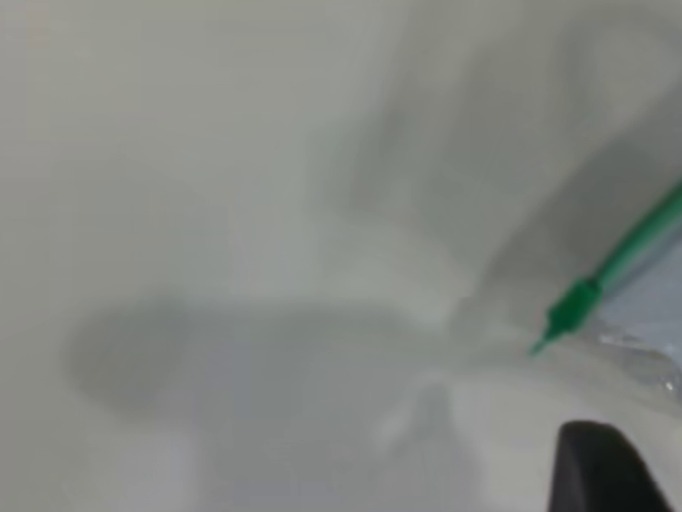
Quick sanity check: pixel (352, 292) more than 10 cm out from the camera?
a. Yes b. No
a. Yes
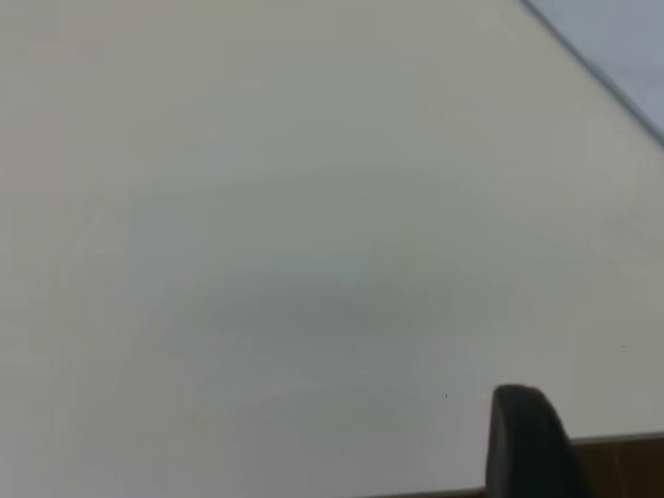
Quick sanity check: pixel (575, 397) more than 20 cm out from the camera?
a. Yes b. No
a. Yes
